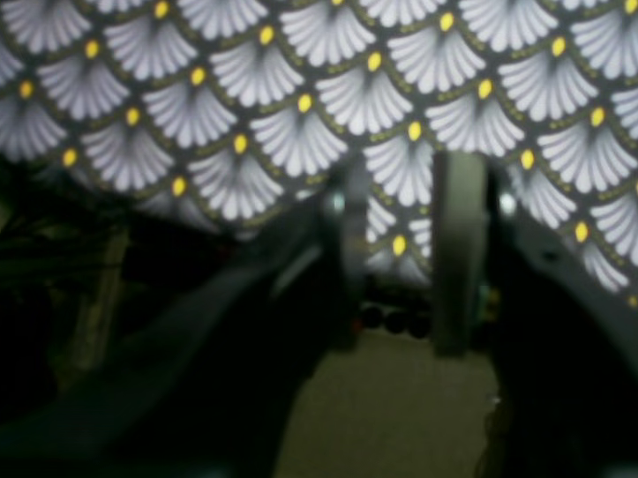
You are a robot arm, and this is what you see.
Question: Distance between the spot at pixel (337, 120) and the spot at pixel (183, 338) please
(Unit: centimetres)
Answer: about 10.9 cm

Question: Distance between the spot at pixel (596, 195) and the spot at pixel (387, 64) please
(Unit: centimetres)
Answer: about 8.3 cm

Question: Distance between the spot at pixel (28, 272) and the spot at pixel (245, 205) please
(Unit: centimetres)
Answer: about 77.0 cm

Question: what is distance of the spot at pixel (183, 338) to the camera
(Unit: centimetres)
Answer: about 7.1 cm

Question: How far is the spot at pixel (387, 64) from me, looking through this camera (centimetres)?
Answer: about 15.9 cm

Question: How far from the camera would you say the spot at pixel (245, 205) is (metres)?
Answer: about 0.169 m

